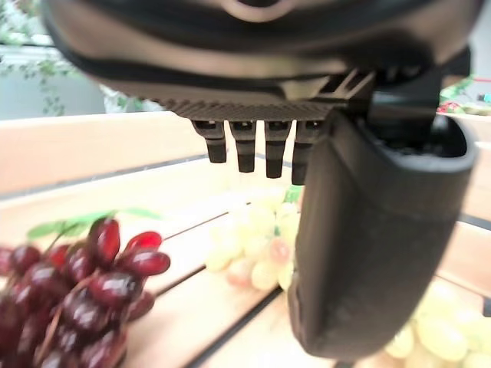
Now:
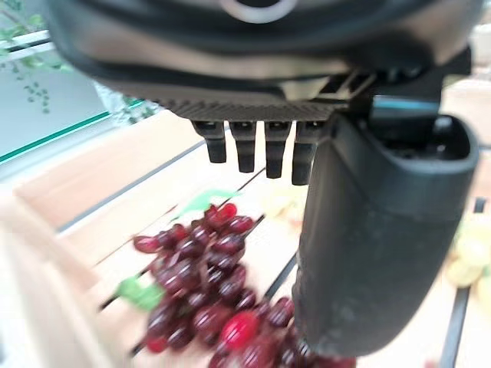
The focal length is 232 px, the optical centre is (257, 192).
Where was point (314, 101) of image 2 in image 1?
on the gripper
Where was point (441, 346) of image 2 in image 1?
out of view
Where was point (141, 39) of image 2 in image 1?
on the gripper
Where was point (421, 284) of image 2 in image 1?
on the gripper
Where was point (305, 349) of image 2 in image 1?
out of view
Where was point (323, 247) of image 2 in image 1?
on the gripper
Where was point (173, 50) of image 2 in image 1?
on the gripper
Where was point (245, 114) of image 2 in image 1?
on the gripper
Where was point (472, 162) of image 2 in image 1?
on the gripper
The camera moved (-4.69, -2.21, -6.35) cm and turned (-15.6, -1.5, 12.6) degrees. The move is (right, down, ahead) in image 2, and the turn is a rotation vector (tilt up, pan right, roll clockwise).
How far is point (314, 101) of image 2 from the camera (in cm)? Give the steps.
In image 1: it moves with the camera, so can't triangulate
Depth by eye ≈ 6.1 cm
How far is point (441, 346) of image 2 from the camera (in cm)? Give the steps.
In image 1: out of view, so can't triangulate
Depth by eye ≈ 14.8 cm
